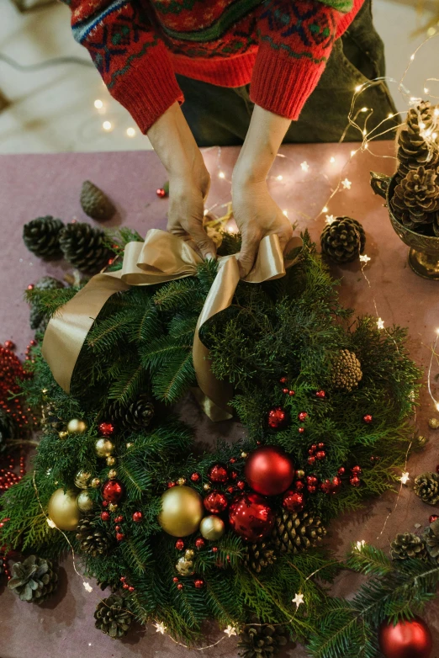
1. How far off is the gold ribbon bow from whoever took this picture?
a: 89 cm
b: 53 cm
a: 89 cm
2. Estimate depth: the large pine cone at pixel (297, 532).
a: 58 cm
b: 169 cm
c: 119 cm
d: 83 cm
d: 83 cm
3. i need the depth for the gold ornament ball at pixel (181, 511)
a: 50 cm
b: 83 cm
b: 83 cm
4. How far is the shiny red bauble at pixel (269, 470) from where the picture was taken?
a: 82 cm
b: 38 cm
a: 82 cm
5. What's the depth of the point at (50, 277) in this frame?
a: 216 cm
b: 108 cm
b: 108 cm
6. does the point at (270, 216) sit further than 43 cm away from the lens
a: No
b: Yes
b: Yes
7. please estimate depth for the point at (335, 461)
a: 179 cm
b: 121 cm
c: 82 cm
d: 264 cm
c: 82 cm
8. How far is the shiny red bauble at pixel (269, 470) located from the gold ribbon bow at pixel (150, 272)?
a: 55 cm
b: 39 cm
c: 27 cm
d: 79 cm
c: 27 cm
